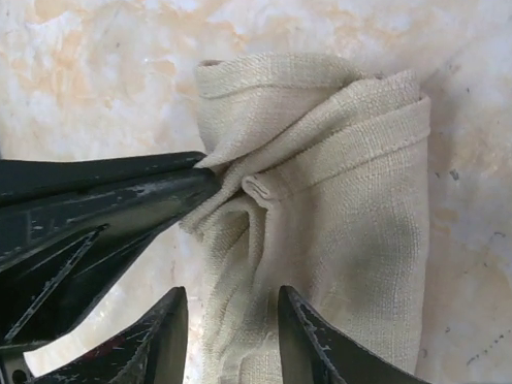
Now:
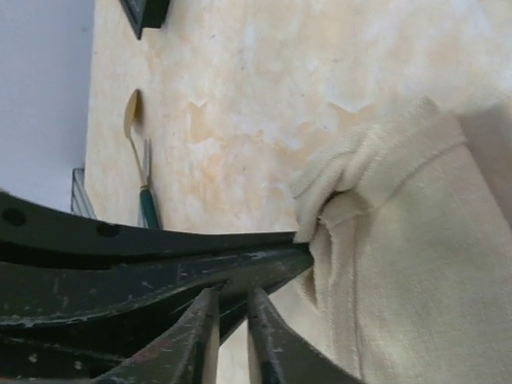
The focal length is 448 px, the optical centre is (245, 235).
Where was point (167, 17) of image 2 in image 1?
out of view
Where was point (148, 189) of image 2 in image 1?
out of view
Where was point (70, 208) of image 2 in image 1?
out of view
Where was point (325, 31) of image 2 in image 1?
out of view
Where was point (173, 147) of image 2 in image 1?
[8, 31]
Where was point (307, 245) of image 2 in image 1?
moved
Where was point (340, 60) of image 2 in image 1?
out of view
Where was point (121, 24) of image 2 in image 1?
out of view
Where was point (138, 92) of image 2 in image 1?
out of view
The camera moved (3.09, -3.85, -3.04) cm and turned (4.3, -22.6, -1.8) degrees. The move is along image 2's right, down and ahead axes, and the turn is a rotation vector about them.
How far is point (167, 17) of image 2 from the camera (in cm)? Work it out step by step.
Match in image 1: out of view, so can't triangulate
Depth by eye ≈ 34.3 cm
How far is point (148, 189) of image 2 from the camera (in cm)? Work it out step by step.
Match in image 1: out of view, so can't triangulate
Depth by eye ≈ 39.7 cm
